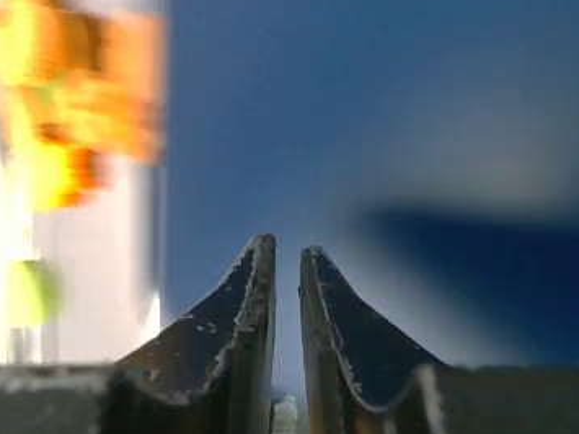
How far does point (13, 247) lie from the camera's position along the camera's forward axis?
1.401 feet

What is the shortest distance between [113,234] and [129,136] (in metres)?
0.063

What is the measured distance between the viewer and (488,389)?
0.035 m

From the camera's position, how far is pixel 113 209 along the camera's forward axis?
0.339 metres

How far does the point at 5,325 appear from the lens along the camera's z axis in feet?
1.463

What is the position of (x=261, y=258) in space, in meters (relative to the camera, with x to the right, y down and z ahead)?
(-0.006, 0.008, 0.130)

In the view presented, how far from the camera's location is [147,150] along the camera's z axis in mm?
302

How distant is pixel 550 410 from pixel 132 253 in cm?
31.4

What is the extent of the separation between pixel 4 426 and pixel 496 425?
1.01 inches

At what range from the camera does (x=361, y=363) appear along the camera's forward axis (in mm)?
81

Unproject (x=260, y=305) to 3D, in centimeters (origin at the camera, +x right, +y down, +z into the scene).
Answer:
(-0.5, 1.5, 10.9)

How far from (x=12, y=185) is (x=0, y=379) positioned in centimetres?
41.6

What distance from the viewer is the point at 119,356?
0.083m

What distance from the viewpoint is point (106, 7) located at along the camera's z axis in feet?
1.038

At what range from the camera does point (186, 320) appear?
97mm

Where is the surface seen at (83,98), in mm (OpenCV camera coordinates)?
(-106, -61, 325)
